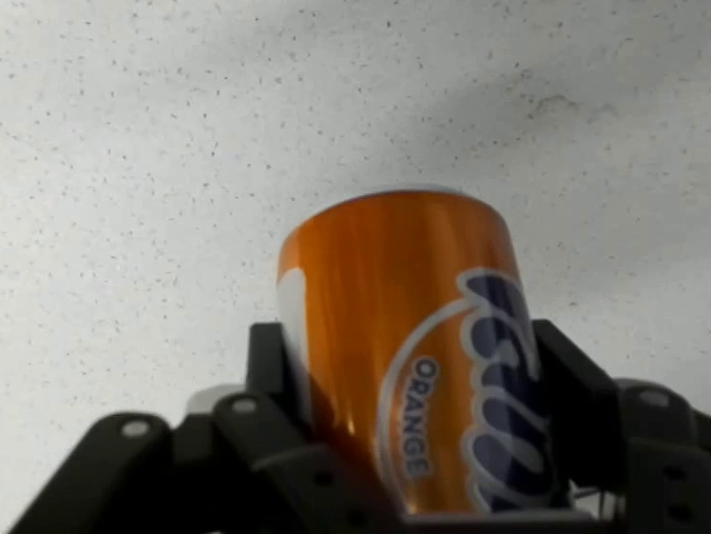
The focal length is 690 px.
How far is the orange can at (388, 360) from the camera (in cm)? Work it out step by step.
True size ≈ 4.9 cm
Endpoints: (296, 375), (534, 338)
Apparent size = sqrt((534 - 296)^2 + (375 - 338)^2) = 241 px
Distance from the camera = focal length * true size / apparent size = 690 * 4.9 / 241 = 14.0 cm
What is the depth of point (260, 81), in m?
0.379
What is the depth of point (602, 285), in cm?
45.4
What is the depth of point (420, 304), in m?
0.138
